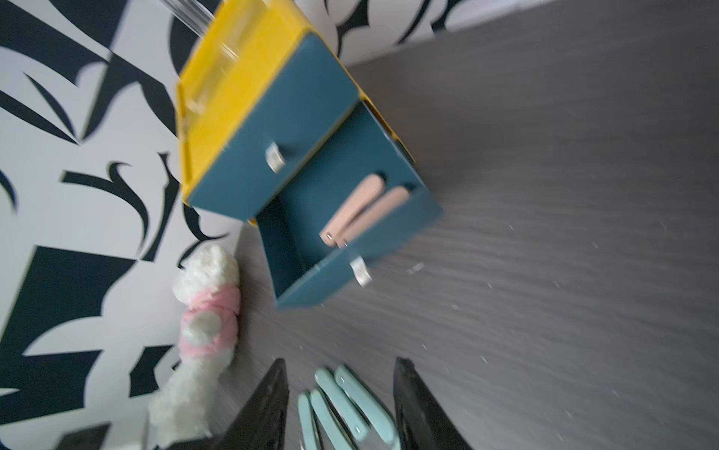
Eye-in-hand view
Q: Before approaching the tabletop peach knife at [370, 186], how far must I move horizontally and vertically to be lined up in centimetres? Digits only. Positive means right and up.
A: (+2.3, +0.0)
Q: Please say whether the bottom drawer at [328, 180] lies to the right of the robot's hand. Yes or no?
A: No
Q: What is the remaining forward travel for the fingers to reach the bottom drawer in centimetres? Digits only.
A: 26.1
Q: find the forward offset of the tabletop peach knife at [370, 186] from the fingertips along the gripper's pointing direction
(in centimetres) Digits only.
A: 20.5
